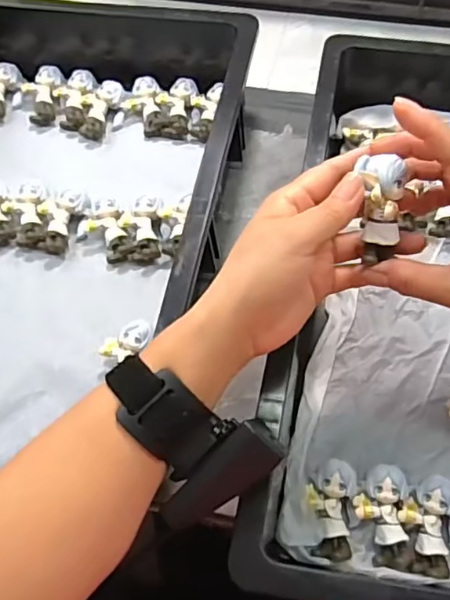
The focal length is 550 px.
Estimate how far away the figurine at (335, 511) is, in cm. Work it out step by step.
Edge pixels: (335, 459), (326, 561)
Real size ≈ 6.8 cm
Size in the image = sqrt((335 - 326)^2 + (561 - 459)^2) = 102 px
Distance = focal length * real size / size in the image = 550 * 6.8 / 102 = 36.7 cm
